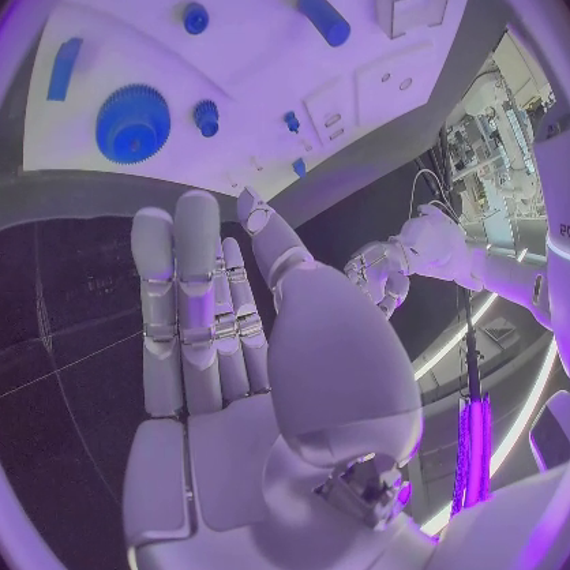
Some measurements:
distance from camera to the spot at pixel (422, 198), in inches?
About 24.4 inches
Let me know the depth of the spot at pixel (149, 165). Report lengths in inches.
About 5.8 inches
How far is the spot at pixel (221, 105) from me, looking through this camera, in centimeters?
About 13.2 centimeters
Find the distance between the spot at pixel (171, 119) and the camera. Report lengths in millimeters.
About 116 millimeters
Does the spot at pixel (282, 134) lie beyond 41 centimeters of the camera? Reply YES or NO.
NO
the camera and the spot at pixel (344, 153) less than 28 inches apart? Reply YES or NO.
YES
